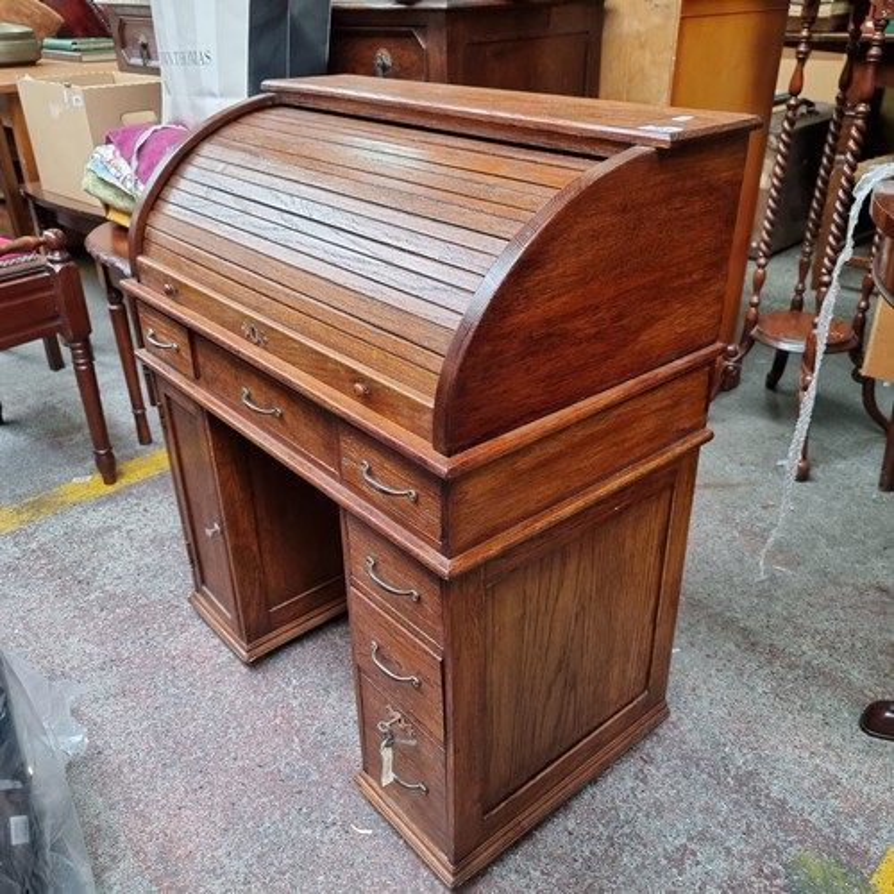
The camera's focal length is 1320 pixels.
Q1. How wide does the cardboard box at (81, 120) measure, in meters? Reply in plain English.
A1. The real-world width of the cardboard box at (81, 120) is close to 0.39 m.

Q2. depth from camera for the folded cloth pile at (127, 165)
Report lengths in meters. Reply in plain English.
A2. In this image, the depth of the folded cloth pile at (127, 165) is roughly 2.96 m.

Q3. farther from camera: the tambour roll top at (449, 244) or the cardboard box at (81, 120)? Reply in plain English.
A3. As for the tambour roll top at (449, 244) and the cardboard box at (81, 120), the farther away is the cardboard box.

